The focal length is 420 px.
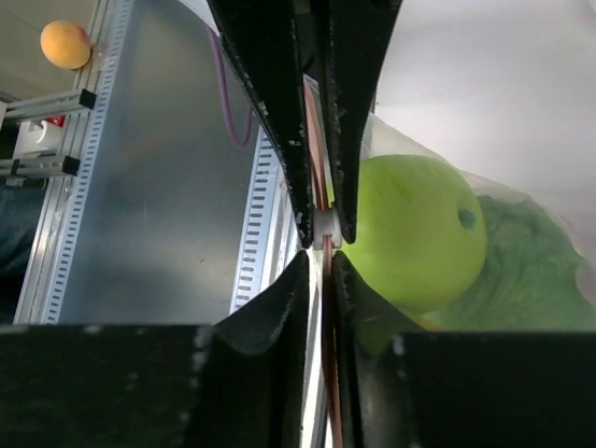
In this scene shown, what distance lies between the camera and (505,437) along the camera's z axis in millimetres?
29

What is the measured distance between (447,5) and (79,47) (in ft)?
2.086

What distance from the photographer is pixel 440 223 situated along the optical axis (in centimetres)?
20.6

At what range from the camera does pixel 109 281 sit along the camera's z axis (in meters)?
0.634

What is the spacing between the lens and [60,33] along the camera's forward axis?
735mm

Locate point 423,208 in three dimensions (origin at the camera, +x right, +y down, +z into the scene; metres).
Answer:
(0.062, -0.008, 0.204)

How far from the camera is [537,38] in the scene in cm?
39.0

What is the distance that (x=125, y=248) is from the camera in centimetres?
63.2

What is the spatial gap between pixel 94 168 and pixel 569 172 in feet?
2.235

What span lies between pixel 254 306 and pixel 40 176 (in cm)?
80.7

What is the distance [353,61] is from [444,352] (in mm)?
89

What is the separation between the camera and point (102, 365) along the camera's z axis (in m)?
0.034

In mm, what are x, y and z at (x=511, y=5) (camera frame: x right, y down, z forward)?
(218, -223, 410)

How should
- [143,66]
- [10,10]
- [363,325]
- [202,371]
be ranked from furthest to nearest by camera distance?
1. [10,10]
2. [143,66]
3. [363,325]
4. [202,371]

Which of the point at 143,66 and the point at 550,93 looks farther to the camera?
the point at 143,66

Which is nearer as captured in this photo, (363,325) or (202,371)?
(202,371)

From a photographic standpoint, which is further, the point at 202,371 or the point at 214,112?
the point at 214,112

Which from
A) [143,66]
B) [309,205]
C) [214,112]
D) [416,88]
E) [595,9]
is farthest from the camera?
[143,66]

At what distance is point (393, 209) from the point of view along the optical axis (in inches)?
7.79

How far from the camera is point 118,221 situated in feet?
2.140

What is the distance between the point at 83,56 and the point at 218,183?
1.407 ft

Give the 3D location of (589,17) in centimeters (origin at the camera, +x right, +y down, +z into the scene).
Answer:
(27.1, -19.2, 36.9)

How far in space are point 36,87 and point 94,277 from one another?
40.34 inches
